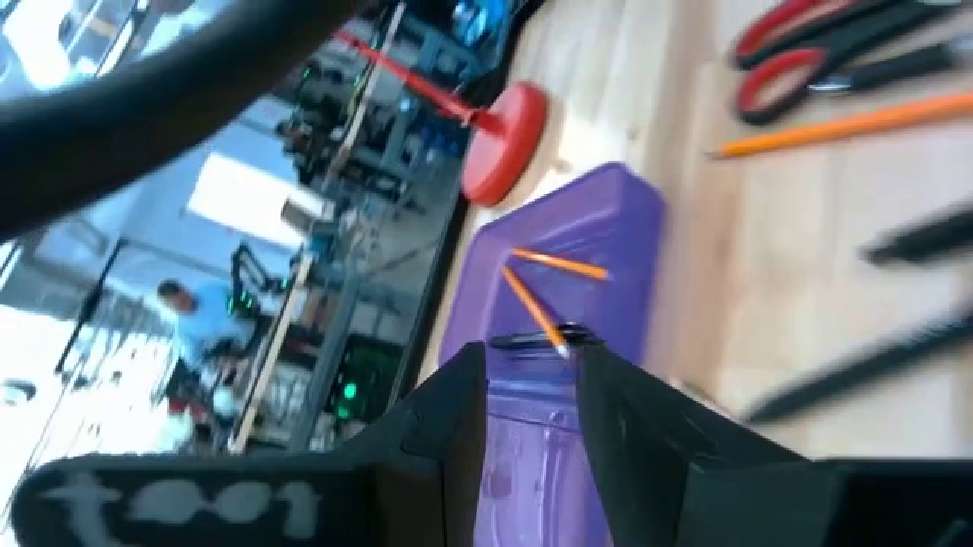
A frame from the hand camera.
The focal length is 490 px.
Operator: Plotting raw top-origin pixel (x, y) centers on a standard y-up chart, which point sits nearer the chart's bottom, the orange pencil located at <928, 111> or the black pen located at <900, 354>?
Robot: the orange pencil
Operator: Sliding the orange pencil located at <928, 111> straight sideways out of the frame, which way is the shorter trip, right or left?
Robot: right
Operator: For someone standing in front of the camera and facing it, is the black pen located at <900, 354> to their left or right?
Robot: left
